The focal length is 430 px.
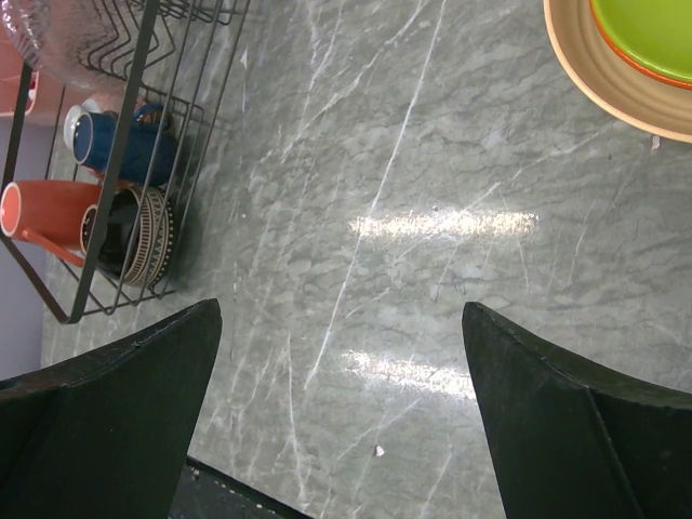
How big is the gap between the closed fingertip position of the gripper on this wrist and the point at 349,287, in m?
0.187

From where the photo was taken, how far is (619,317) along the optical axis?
22.8cm

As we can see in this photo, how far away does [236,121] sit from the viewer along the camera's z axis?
42.9 cm

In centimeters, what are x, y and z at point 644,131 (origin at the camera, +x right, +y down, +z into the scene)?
(14.1, -6.1, 20.3)

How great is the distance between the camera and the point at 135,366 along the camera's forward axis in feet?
0.308

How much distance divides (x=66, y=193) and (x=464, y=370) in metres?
0.451

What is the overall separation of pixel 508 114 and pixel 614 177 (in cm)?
7.5

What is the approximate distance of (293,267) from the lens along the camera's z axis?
1.223ft

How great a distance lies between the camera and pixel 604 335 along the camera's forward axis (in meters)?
0.232

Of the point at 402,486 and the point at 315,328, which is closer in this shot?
the point at 402,486

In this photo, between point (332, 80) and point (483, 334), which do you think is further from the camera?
point (332, 80)

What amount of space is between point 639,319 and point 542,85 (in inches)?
5.76

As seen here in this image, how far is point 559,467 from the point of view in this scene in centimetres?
7.8

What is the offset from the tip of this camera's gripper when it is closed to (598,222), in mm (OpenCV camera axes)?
(142, -38, 87)

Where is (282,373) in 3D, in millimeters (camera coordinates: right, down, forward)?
(-63, 102, 374)

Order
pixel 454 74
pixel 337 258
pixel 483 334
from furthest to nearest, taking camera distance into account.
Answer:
1. pixel 337 258
2. pixel 454 74
3. pixel 483 334

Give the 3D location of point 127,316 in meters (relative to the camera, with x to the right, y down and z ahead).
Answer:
(-0.292, 0.076, 0.543)

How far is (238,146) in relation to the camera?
42.5 cm

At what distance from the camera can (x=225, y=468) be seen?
41.6 cm

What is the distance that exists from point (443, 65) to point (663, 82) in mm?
140

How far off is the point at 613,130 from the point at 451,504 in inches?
9.90

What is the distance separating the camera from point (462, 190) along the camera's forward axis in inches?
11.20

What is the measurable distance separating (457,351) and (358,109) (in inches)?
7.89

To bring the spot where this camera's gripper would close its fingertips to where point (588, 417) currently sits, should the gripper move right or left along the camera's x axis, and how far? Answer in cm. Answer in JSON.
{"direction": "right", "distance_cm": 4.3}

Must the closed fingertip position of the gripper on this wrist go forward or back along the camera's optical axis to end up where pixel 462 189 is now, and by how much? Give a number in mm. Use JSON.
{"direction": "forward", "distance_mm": 135}

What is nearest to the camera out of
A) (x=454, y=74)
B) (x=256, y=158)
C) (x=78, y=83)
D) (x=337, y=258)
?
(x=454, y=74)

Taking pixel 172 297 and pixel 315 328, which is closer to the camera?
pixel 315 328
